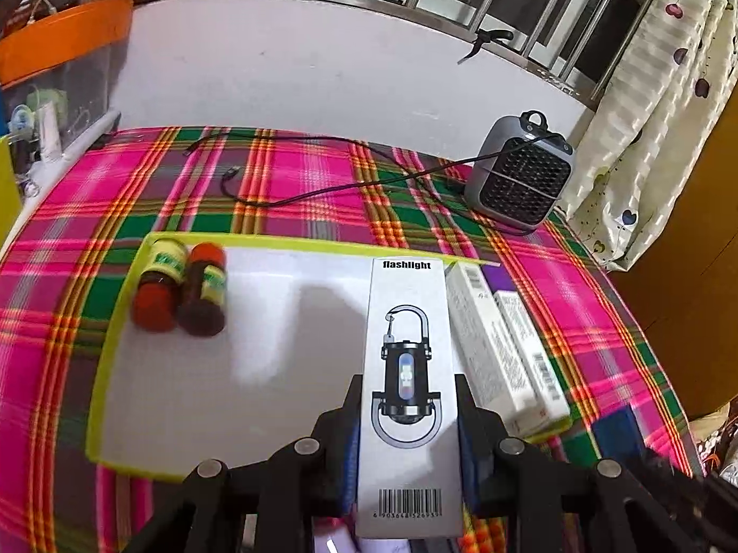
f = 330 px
Suppose the robot wants the tray @ [177, 401] to leave its view as fast as possible. Should it rotate the camera left or right?
Answer: right
If the tray @ [177, 401] were pushed sideways toward the image's middle, would it go right or left?
Answer: right
